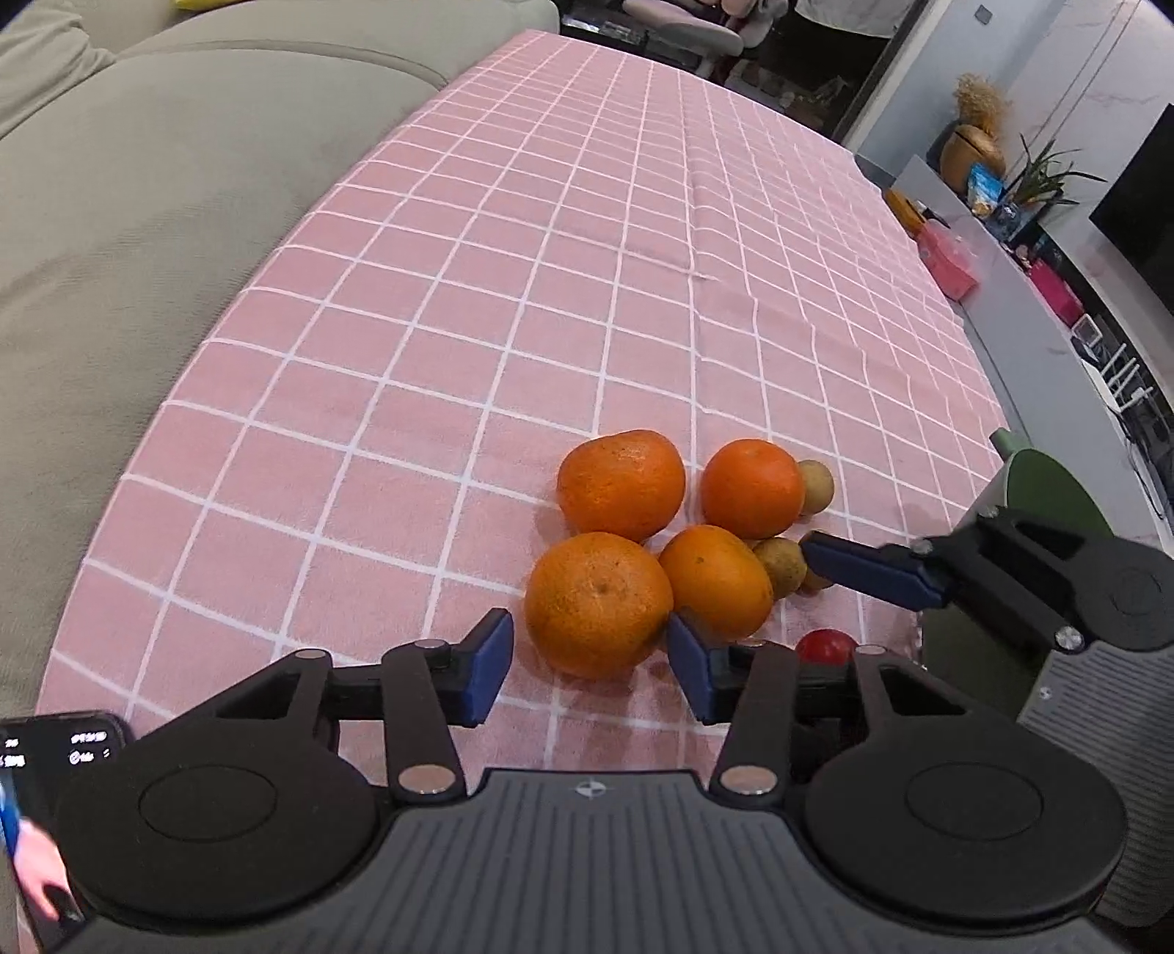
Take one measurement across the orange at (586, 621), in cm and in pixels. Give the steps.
Physical span ≈ 4.4 cm
Opposite edges: (564, 672), (624, 539)
Apparent span = √((624 - 564)² + (672 - 539)²) = 146 px
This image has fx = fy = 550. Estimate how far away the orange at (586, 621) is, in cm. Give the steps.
Depth = focal length · physical span / apparent span = 550 · 4.4 / 146 = 16.6 cm
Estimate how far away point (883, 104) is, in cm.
196.6
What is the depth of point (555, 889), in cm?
4.3
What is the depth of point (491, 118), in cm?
39.6
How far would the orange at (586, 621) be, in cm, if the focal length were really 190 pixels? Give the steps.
Depth = focal length · physical span / apparent span = 190 · 4.4 / 146 = 5.7 cm
